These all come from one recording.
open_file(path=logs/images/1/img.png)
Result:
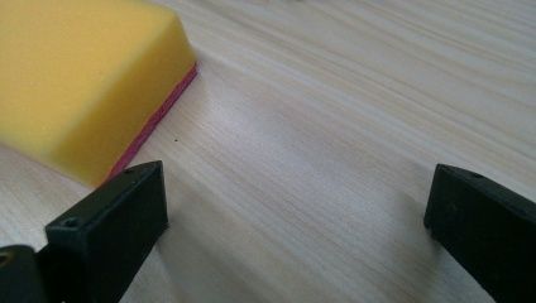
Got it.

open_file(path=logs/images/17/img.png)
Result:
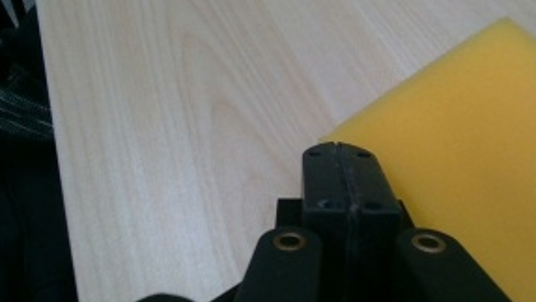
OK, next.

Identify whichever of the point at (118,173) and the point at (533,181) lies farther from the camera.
The point at (118,173).

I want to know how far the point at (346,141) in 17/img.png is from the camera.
~0.147 m.

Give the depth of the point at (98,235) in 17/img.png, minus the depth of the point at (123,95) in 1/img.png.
0.061 m.

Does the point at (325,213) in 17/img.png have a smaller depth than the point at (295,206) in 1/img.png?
Yes.

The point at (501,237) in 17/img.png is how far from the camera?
~0.100 m.

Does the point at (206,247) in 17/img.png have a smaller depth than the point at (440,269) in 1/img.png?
No.

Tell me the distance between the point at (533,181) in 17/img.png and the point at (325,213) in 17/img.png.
~0.073 m.

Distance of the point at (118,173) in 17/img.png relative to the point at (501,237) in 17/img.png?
~0.134 m.

